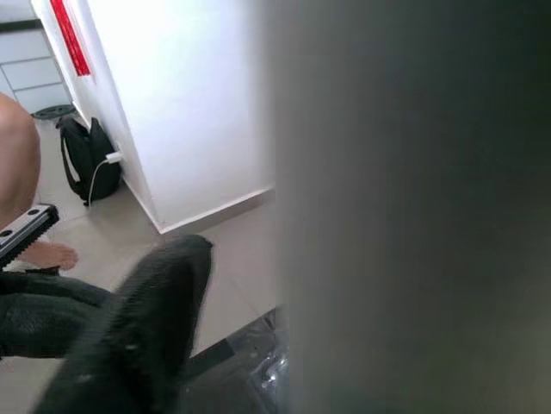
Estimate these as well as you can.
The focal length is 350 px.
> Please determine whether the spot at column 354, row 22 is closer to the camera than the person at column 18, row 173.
Yep
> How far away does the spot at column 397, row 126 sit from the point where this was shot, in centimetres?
8.5 centimetres
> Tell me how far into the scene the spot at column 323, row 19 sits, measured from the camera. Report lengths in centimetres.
11.3 centimetres
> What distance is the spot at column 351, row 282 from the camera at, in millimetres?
95 millimetres
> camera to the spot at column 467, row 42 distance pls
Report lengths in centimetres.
7.4 centimetres
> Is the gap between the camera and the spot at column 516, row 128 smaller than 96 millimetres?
Yep
